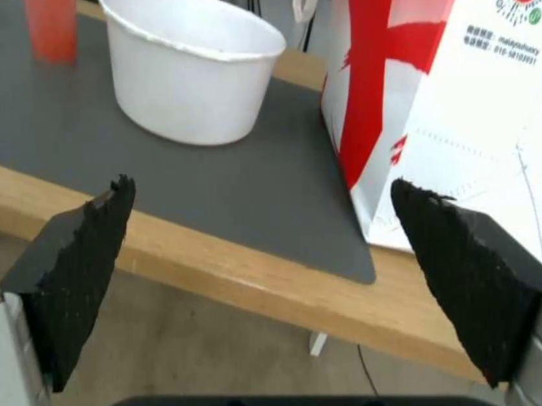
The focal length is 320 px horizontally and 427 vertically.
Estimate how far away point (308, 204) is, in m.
0.349
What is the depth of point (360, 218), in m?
0.326
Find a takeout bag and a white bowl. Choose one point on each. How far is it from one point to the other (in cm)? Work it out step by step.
Takeout bag: at (437, 97), depth ≈ 26.4 cm
White bowl: at (193, 57), depth ≈ 30.3 cm
Offset across the image ≈ 21.3 cm
Depth offset = 30.3 - 26.4 = 3.9 cm
Distance = sqrt(offset across the image^2 + depth offset^2) = sqrt(21.3^2 + 3.9^2) = 21.7 cm
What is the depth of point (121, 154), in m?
0.329
